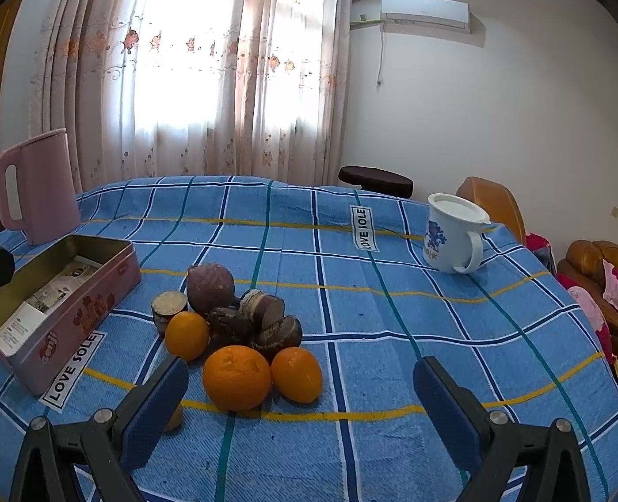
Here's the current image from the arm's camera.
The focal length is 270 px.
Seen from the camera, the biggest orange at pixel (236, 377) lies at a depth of 14.9cm.
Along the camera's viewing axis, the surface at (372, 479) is 11.5cm out.
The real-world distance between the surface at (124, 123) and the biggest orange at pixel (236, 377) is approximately 119.7cm.
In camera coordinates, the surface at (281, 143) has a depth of 181.2cm.
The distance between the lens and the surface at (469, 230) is 31.9cm.
